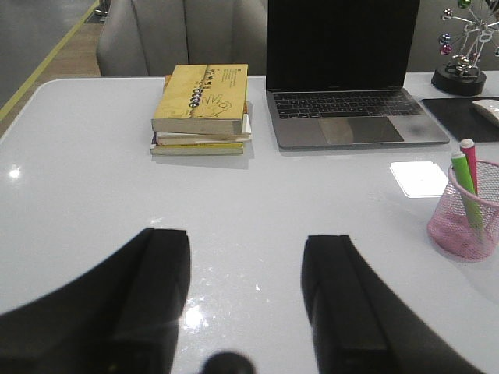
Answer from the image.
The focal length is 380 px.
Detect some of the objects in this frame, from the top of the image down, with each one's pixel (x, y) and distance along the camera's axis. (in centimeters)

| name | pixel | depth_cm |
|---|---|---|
| gray chair | [137, 37] | 103.1 |
| gray chair | [425, 55] | 106.4 |
| laptop | [336, 69] | 79.9 |
| metal ball desk ornament | [461, 75] | 82.5 |
| yellow book | [198, 99] | 65.4 |
| black mouse pad | [458, 115] | 75.6 |
| pink marker | [467, 146] | 45.1 |
| yellow book | [233, 148] | 63.1 |
| green marker | [459, 162] | 45.2 |
| pink mesh pen holder | [464, 224] | 45.5 |

